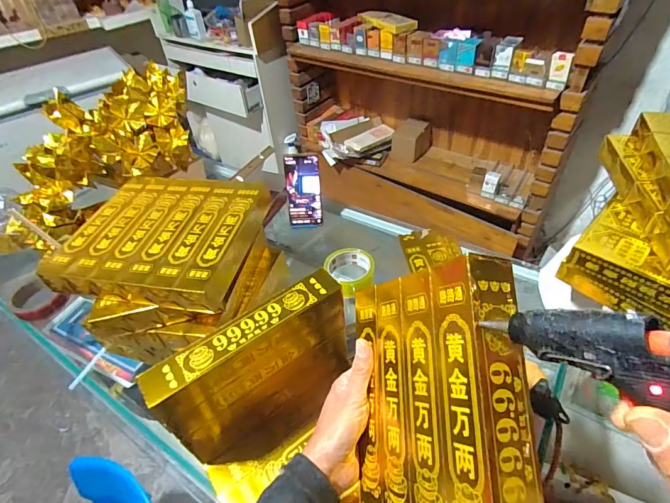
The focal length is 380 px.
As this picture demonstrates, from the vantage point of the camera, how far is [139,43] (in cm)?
184.6

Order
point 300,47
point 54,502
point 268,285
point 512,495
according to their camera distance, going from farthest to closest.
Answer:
point 300,47
point 54,502
point 268,285
point 512,495

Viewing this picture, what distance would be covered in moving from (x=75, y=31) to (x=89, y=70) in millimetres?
238

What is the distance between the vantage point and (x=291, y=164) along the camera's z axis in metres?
0.783

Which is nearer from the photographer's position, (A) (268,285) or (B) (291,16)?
(A) (268,285)

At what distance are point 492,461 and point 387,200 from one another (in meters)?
1.544

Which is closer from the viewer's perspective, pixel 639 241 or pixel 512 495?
pixel 512 495

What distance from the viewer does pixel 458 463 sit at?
253 millimetres

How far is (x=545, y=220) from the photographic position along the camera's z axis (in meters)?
1.727

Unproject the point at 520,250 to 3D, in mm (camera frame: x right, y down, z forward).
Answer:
(744, -4, 1541)

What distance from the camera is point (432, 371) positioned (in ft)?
0.942

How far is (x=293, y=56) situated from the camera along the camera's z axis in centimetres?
160.7

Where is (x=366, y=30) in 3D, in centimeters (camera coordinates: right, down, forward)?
(11.3, -78.8, 137.2)

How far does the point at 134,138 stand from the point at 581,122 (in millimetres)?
1467

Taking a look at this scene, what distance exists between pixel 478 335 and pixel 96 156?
30.52 inches

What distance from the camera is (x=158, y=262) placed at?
0.507 metres

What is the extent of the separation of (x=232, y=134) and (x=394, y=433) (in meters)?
1.876

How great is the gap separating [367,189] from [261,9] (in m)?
0.831

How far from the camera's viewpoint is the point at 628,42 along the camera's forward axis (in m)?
1.162

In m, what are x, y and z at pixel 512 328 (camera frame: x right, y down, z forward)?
(0.105, 0.045, 0.227)

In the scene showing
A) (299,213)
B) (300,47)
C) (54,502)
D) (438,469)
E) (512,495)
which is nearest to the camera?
(512,495)

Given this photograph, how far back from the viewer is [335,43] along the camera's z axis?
1.473 metres

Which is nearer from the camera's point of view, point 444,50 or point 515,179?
point 444,50
